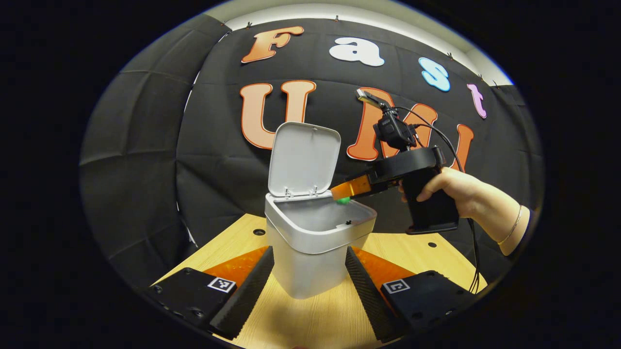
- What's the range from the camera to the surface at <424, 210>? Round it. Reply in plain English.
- Roughly 17 cm.
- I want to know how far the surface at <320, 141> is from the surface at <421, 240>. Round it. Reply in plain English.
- Best guess: 75 cm.
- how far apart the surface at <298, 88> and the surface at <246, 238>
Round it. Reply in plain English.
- Around 72 cm, point to point.
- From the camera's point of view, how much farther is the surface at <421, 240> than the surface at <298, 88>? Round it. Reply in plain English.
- by 9 cm
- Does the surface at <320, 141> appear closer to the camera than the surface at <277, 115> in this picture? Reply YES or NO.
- YES.
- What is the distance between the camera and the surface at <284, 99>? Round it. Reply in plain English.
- 53 cm from the camera.
